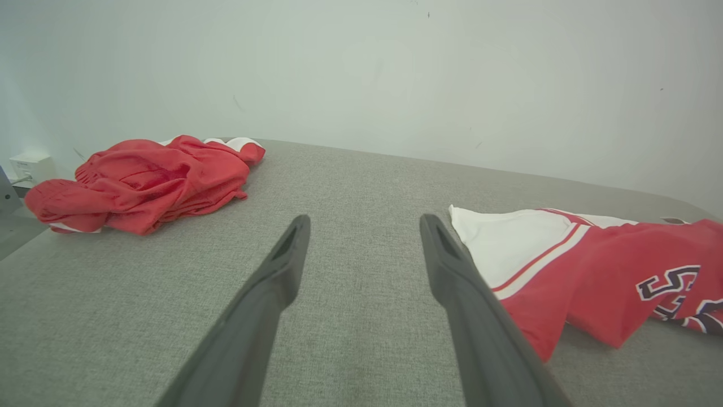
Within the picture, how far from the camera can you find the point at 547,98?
60.1 centimetres

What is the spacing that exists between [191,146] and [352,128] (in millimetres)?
392

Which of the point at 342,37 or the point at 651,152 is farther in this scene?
the point at 651,152

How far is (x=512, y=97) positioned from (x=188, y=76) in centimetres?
72.9

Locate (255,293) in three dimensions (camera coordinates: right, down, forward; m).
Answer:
(-0.029, 0.021, 0.074)

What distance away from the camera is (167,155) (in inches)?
10.43

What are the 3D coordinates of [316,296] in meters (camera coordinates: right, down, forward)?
(-0.036, 0.065, 0.219)

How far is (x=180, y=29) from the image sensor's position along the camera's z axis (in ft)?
1.83

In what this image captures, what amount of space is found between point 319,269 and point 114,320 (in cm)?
15.2

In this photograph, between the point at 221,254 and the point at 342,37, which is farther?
the point at 342,37

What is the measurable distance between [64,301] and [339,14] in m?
0.61

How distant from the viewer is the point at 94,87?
2.035ft

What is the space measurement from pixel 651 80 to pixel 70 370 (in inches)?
39.58

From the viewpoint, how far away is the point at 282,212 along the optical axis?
0.30 m

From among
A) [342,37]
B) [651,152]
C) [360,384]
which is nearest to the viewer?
[360,384]

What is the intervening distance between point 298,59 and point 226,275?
20.62 inches

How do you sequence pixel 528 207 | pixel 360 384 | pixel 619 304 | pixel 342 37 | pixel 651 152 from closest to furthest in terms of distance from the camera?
pixel 360 384, pixel 619 304, pixel 528 207, pixel 342 37, pixel 651 152

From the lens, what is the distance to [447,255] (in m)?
0.09

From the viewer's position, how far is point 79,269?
0.719 feet

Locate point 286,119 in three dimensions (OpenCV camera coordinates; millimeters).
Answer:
(-180, -228, 645)

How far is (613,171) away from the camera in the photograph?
67.7 cm

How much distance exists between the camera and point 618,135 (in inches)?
24.89

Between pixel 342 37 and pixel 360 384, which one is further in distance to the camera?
pixel 342 37
